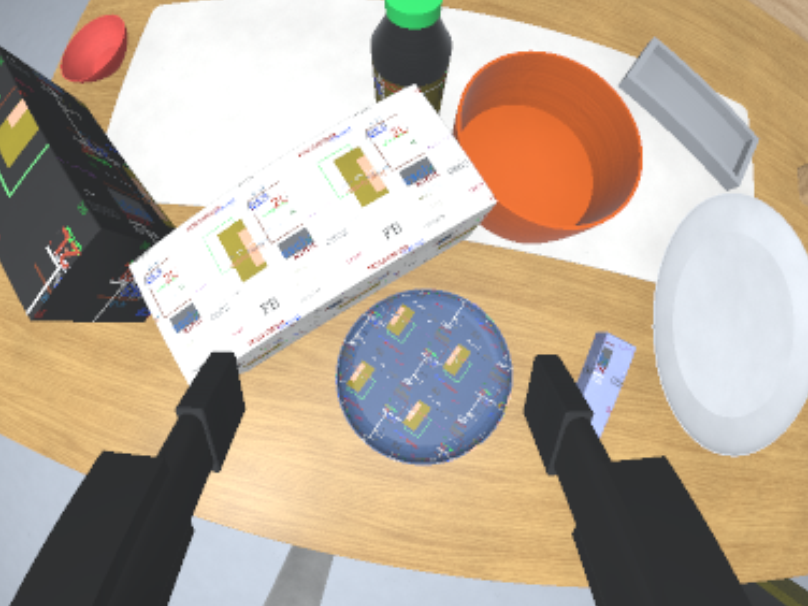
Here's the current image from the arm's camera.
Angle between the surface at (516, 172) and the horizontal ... 0°
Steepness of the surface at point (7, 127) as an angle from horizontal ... 0°
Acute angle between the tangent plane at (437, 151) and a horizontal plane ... 0°
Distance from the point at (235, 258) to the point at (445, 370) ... 0.178 m
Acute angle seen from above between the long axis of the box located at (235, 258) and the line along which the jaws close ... 32°
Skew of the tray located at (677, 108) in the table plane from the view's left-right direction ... 38°
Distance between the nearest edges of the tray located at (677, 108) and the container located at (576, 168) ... 0.077 m
